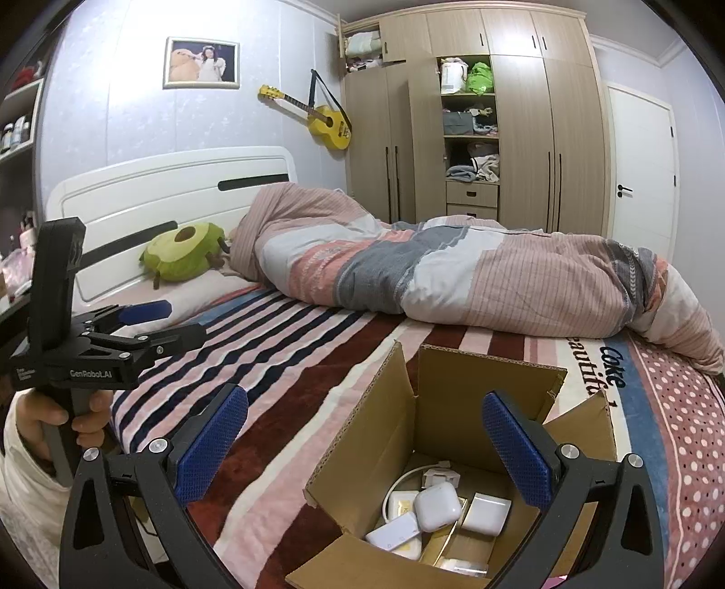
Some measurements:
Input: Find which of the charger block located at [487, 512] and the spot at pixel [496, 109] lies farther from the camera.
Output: the spot at pixel [496, 109]
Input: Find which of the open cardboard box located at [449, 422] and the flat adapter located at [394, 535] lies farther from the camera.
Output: the open cardboard box
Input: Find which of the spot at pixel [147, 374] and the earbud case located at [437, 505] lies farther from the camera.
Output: the spot at pixel [147, 374]
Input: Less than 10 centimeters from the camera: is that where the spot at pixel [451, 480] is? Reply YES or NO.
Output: NO
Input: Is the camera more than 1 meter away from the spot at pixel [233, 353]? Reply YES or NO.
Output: NO
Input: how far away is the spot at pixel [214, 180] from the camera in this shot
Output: about 114.3 centimeters
